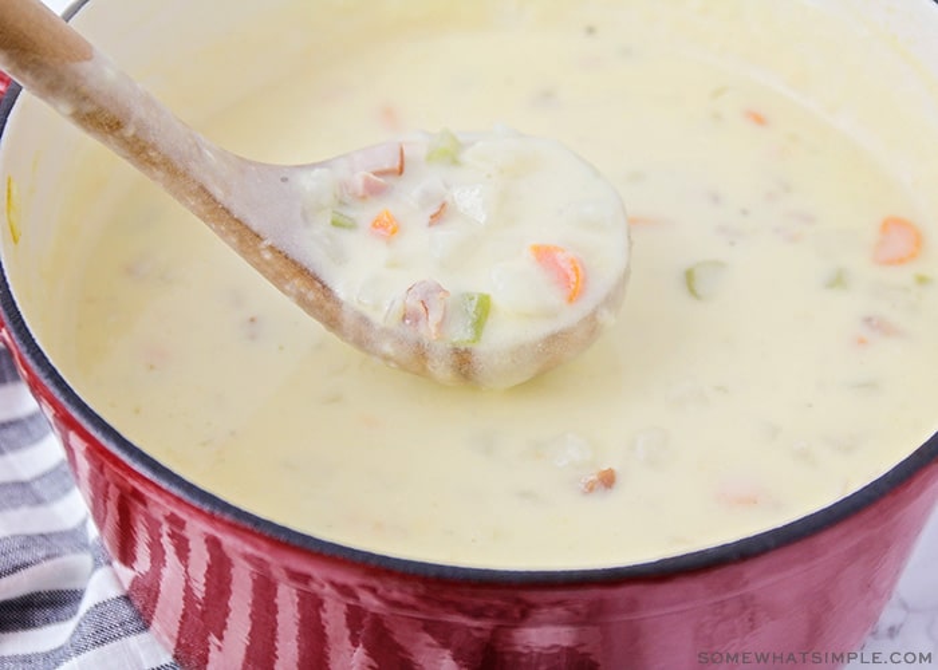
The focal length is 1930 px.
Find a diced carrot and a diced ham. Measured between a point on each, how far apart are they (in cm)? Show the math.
Diced carrot: at (562, 268), depth ≈ 42.9 cm
Diced ham: at (425, 307), depth ≈ 41.9 cm
Difference in the image plane ≈ 3.1 cm
Depth difference = 42.9 - 41.9 = 1.0 cm
Total distance = √(difference in the image plane² + depth difference²) = √(3.1² + 1.0²) = 3.3 cm
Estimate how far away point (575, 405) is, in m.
0.435
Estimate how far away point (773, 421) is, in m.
0.433
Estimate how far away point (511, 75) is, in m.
0.544
